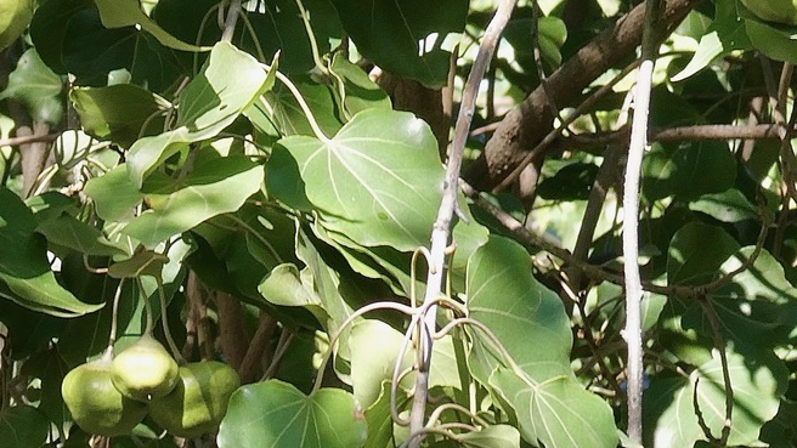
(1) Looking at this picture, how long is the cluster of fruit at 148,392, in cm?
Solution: 6.5
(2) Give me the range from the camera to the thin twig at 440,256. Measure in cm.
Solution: 78.5
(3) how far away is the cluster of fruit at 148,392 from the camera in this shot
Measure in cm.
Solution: 84.8
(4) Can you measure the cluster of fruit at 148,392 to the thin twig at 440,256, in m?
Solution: 0.133
